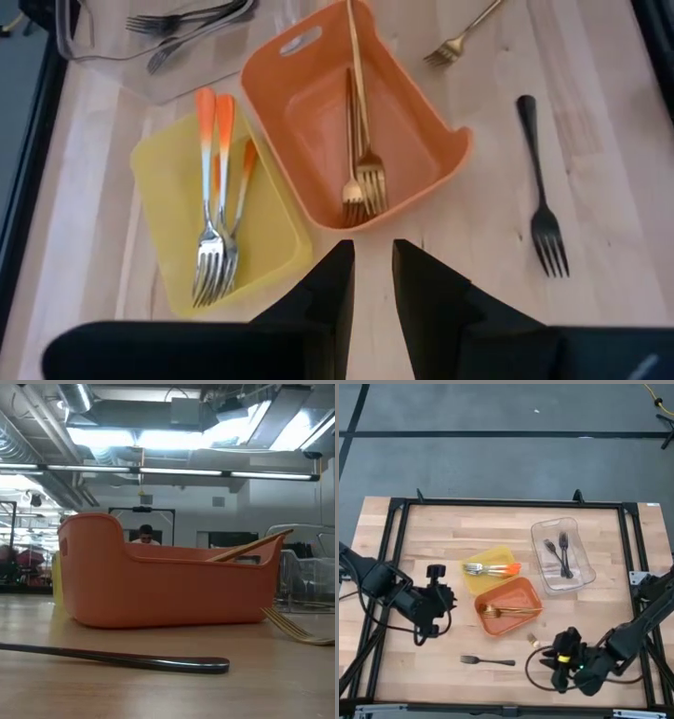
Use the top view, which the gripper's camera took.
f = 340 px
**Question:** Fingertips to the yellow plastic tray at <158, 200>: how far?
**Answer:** Around 306mm, I'd say.

